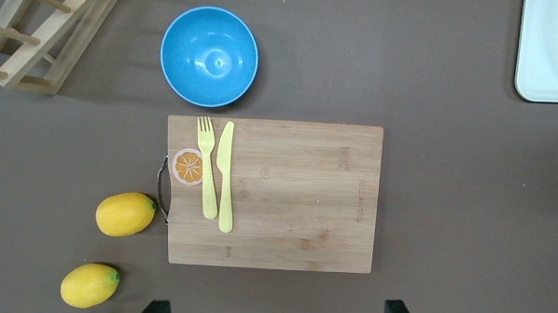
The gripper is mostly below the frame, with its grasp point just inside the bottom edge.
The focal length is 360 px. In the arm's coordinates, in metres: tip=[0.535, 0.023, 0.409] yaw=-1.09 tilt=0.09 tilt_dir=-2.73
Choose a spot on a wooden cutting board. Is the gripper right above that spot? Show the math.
Wooden cutting board: at (305, 177)
Spot straight below the gripper: (296, 165)
Error right in the image ≈ 0.014 m
Error up in the image ≈ -0.019 m
Image right, in the arm's axes = (cos(yaw), sin(yaw)) = (cos(-1.09), sin(-1.09)) = (0.462, -0.887)
Image up, in the arm's axes = (-sin(yaw), cos(yaw)) = (0.887, 0.462)
Move = error right * image right + error up * image up = 0.014 * (0.462, -0.887) + (-0.019) * (0.887, 0.462) = (-0.010, -0.021) m
Goal = tip + move = (0.535, 0.023) + (-0.010, -0.021) = (0.525, 0.002) m
Distance to move = sqrt((-0.010)^2 + (-0.021)^2) = 0.023 m
Lined up (within 0.02 m)? 0.023 >= 0.02, so no
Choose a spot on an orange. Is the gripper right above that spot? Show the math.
Orange: at (188, 162)
Spot straight below the gripper: (296, 165)
Error right in the image ≈ -0.166 m
Error up in the image ≈ 0.009 m
Image right, in the arm's axes = (cos(yaw), sin(yaw)) = (cos(-1.09), sin(-1.09)) = (0.462, -0.887)
Image up, in the arm's axes = (-sin(yaw), cos(yaw)) = (0.887, 0.462)
Move = error right * image right + error up * image up = -0.166 * (0.462, -0.887) + 0.009 * (0.887, 0.462) = (-0.069, 0.151) m
Goal = tip + move = (0.535, 0.023) + (-0.069, 0.151) = (0.466, 0.174) m
Distance to move = sqrt((-0.069)^2 + 0.151^2) = 0.166 m
Lined up (within 0.02 m)? 0.166 >= 0.02, so no
